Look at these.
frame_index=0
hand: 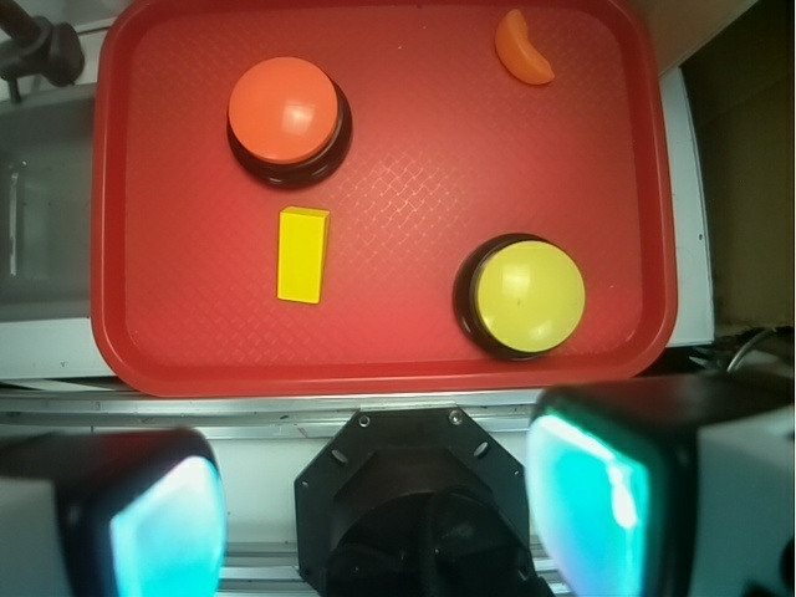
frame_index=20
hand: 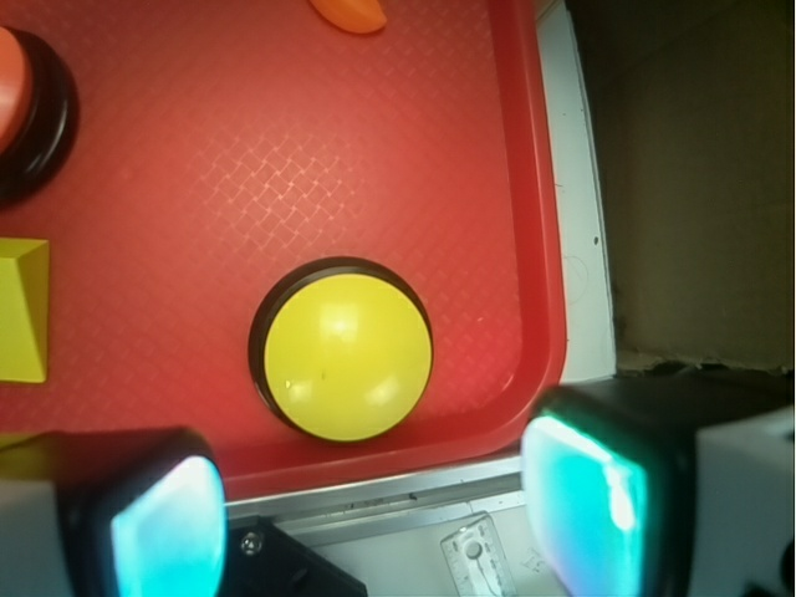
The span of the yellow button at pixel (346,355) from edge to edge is 0.076 m.
